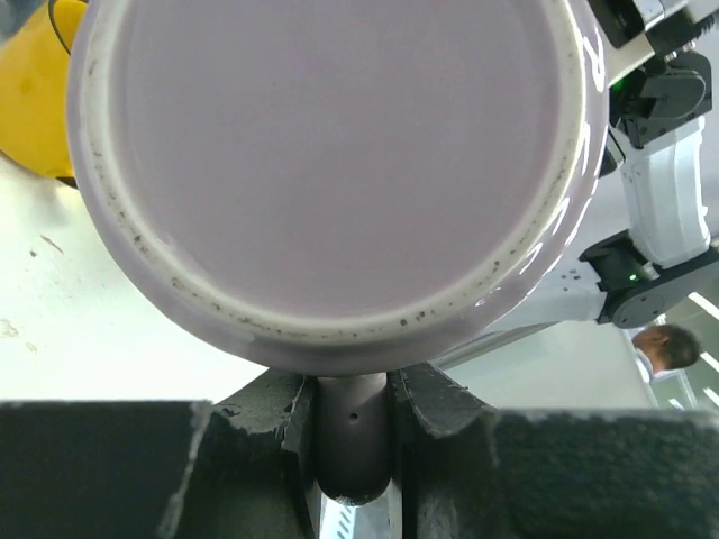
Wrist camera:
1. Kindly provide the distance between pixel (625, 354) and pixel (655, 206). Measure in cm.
59.5
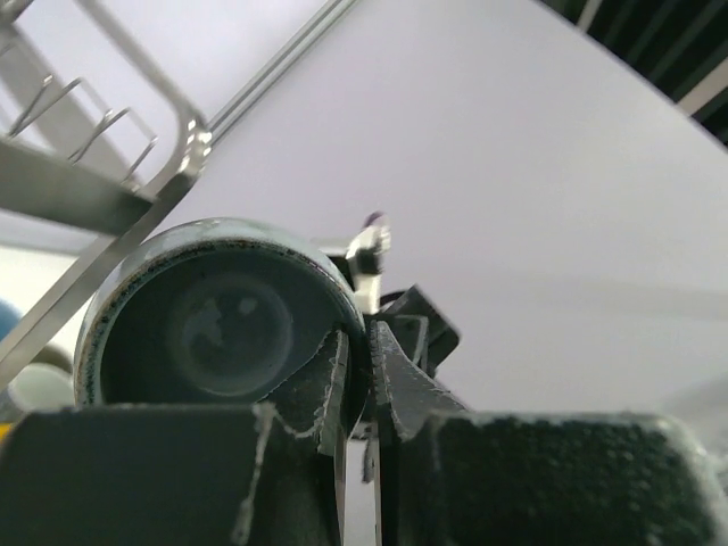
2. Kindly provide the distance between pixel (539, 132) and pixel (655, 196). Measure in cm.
21.3
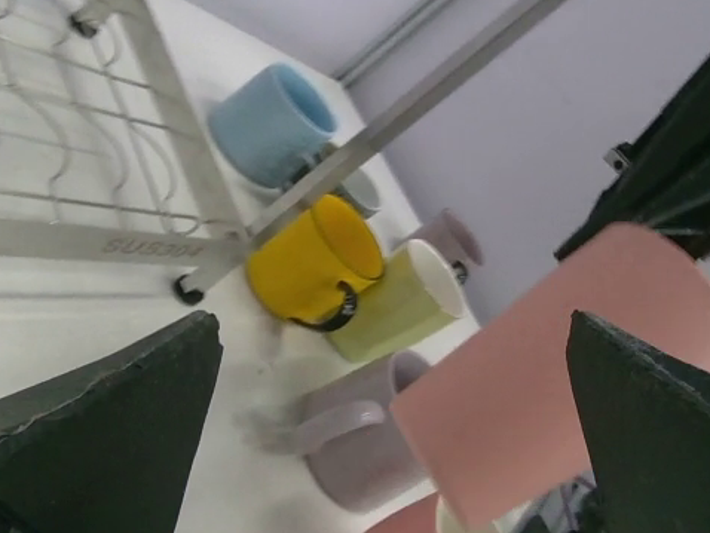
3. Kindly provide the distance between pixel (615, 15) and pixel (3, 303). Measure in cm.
84.8
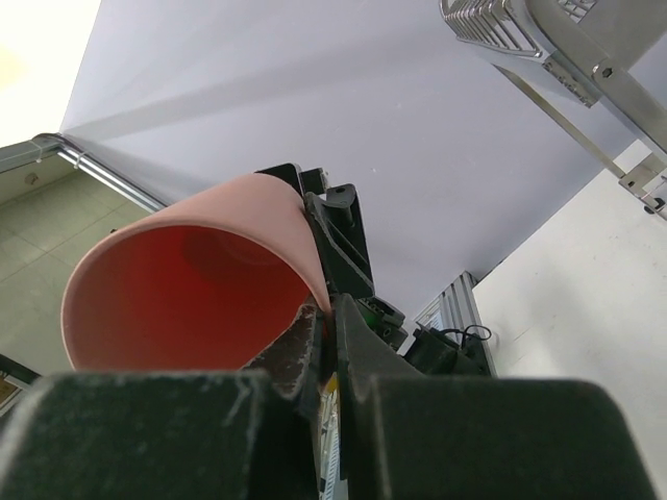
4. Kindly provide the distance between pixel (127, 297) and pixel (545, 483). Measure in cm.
15.1
